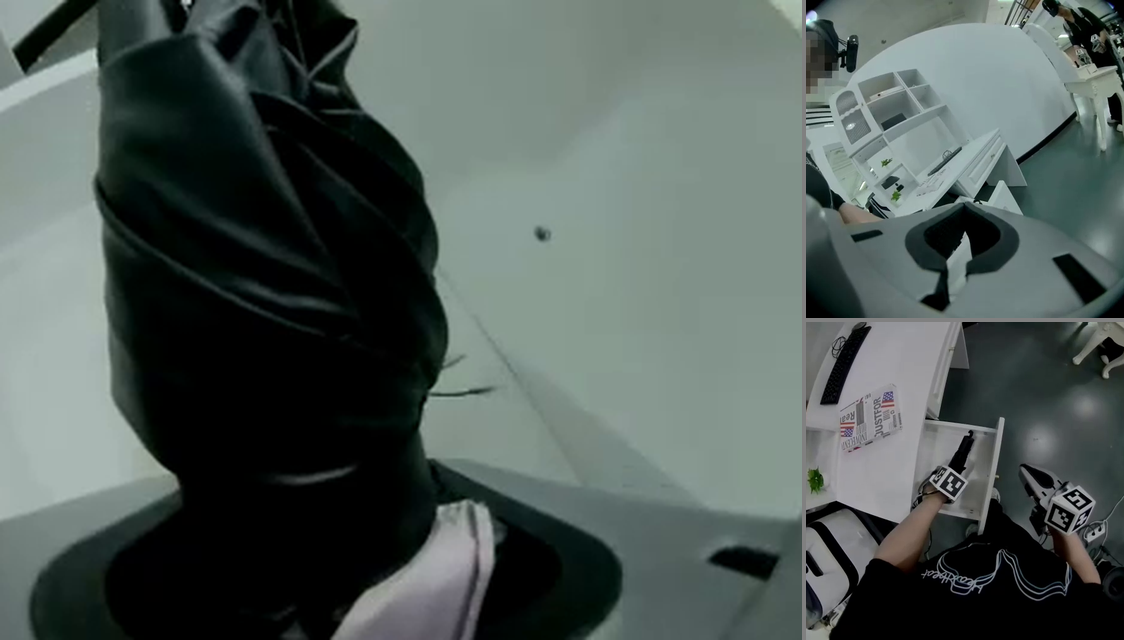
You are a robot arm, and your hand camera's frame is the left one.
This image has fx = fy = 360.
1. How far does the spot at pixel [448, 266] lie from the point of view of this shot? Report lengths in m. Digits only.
0.202
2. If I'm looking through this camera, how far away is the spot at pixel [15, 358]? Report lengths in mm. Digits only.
114
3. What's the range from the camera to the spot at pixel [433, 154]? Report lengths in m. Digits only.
0.167
